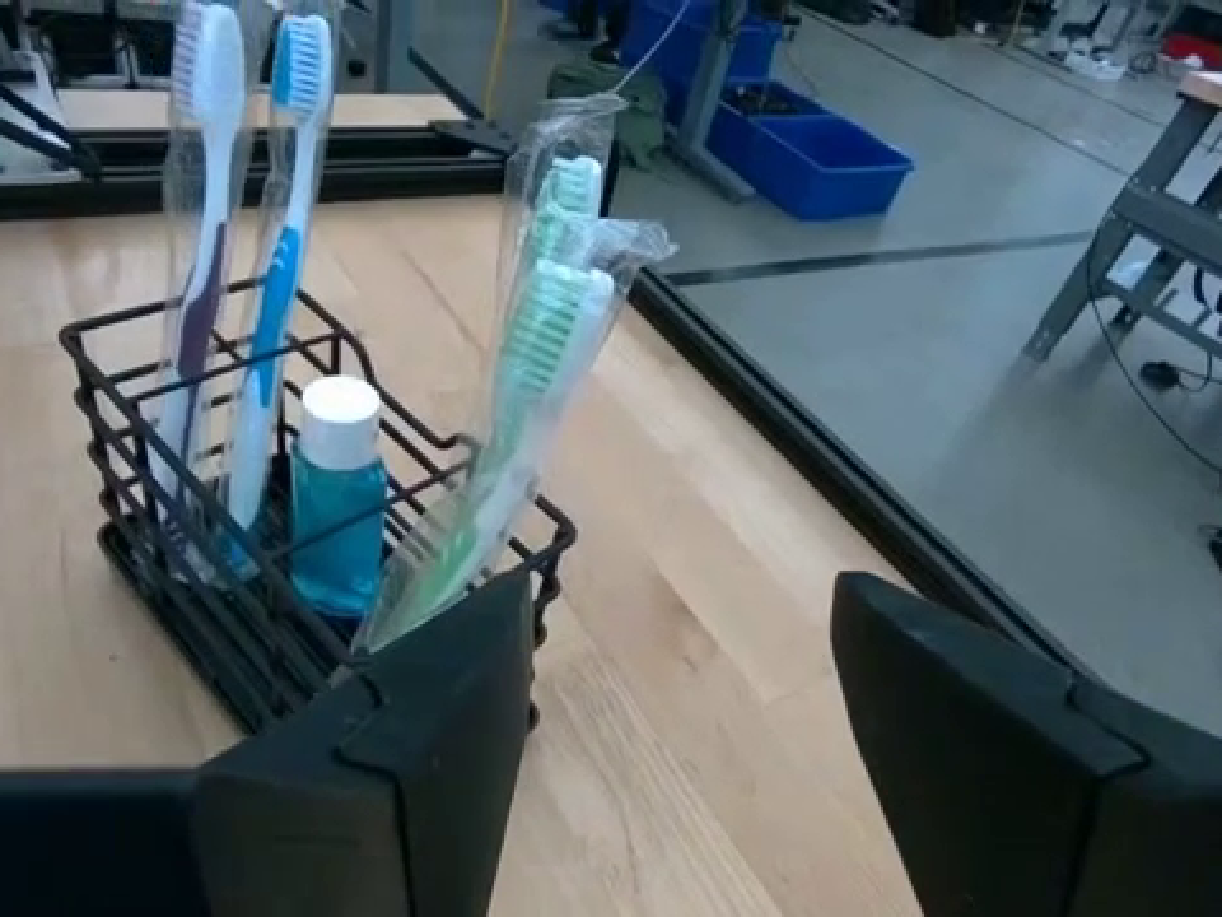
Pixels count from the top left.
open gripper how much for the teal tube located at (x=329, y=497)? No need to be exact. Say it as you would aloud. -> Three centimetres.
